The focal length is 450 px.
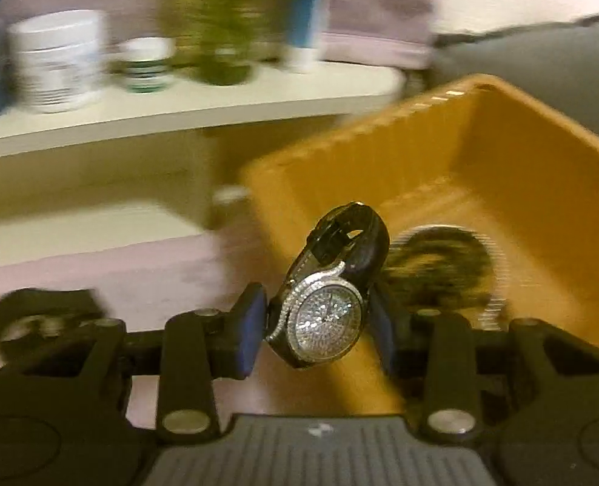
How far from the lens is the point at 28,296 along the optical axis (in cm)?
21.3

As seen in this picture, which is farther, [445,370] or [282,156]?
[282,156]

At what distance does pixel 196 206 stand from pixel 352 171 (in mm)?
118

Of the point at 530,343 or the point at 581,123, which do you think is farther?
the point at 581,123

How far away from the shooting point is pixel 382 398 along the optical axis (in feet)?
0.54

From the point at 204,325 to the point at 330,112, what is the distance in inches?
8.99

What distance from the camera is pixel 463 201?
32.4cm

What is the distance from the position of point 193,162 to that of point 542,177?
0.24m

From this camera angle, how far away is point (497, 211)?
31.1cm

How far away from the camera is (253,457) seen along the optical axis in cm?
5.8

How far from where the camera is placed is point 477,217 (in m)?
0.31

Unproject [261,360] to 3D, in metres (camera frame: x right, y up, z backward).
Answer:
(-0.021, -0.064, -0.239)

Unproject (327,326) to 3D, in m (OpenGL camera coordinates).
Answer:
(0.008, -0.026, -0.137)

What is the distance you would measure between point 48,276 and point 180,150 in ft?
0.52

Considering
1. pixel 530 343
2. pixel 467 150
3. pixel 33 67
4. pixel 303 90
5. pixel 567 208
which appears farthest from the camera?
pixel 467 150

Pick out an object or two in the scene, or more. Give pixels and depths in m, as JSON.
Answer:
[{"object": "watch", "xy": [325, 320], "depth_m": 0.137}, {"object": "orange tray", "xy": [544, 187], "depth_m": 0.277}, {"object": "pink bedding", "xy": [28, 277], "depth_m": 0.263}]

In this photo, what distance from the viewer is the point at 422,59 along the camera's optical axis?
380 mm

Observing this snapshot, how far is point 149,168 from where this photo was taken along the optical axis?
0.37 m
